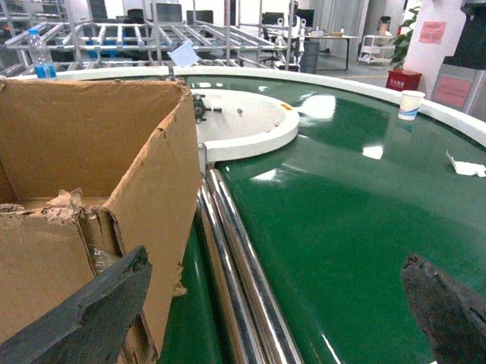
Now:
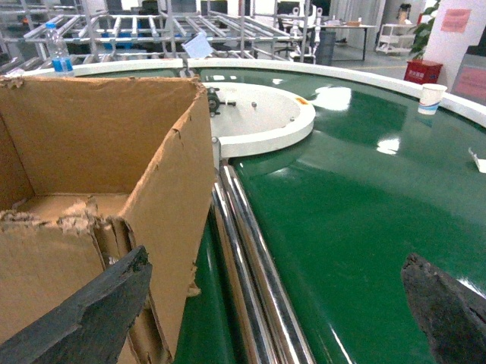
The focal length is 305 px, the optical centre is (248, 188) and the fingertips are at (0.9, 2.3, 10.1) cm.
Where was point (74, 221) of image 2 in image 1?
[59, 211]
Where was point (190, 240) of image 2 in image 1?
[176, 239]
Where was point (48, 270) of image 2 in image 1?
[31, 261]
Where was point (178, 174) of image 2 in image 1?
[164, 173]
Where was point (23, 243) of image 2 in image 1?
[7, 233]
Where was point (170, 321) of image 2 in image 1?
[156, 319]
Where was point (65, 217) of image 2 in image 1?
[50, 207]
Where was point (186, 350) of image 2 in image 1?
[172, 347]
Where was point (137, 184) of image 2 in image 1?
[122, 178]
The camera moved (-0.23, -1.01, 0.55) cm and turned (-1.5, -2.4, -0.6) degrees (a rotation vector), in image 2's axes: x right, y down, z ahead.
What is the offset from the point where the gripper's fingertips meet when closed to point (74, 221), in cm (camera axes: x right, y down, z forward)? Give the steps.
In image 1: (59, 211)
Lens distortion: small
Without the rotation = (59, 211) rotated by (1.5, 2.4, 0.6) degrees = (76, 201)
Shift in y = 201 - 221 = -20 px
Pixels from centre = 201 - 188 = 13 px
Depth = (focal length × move down - pixels from centre × move ahead) / shift = (305 × (-1.01) - 13 × 0.55) / (-20) = (-308.05 - 7.15) / (-20) = -315.2 / (-20) = 15.8 cm
Right of the camera = (x - centre x) × depth / focal length = (74 - 248) × 15.8 / 305 = -9.0 cm
Down from the camera = (y - centre y) × depth / focal length = (221 - 188) × 15.8 / 305 = 1.7 cm
From the fingertips = (right, down, depth) - fingertips = (-9.0, 1.7, 15.8) - (0.9, 2.3, 10.1) = (-9.9, -0.6, 5.7) cm
If I closed now, would that point be between the fingertips? no
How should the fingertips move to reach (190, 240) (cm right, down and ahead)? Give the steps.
In image 1: (176, 239)
Lens distortion: small
Without the rotation = (176, 239) rotated by (1.5, 2.4, 0.6) degrees = (189, 230)
Shift in y = 230 - 240 = -10 px
Pixels from centre = 230 - 188 = 42 px
Depth = (focal length × move down - pixels from centre × move ahead) / shift = (305 × (-1.01) - 42 × 0.55) / (-10) = (-308.05 - 23.1) / (-10) = -331.15 / (-10) = 33.1 cm
Right of the camera = (x - centre x) × depth / focal length = (190 - 248) × 33.1 / 305 = -6.3 cm
Down from the camera = (y - centre y) × depth / focal length = (240 - 188) × 33.1 / 305 = 5.6 cm
From the fingertips = (right, down, depth) - fingertips = (-6.3, 5.6, 33.1) - (0.9, 2.3, 10.1) = (-7.2, 3.3, 23.0) cm
If I closed now, would that point be between the fingertips? no
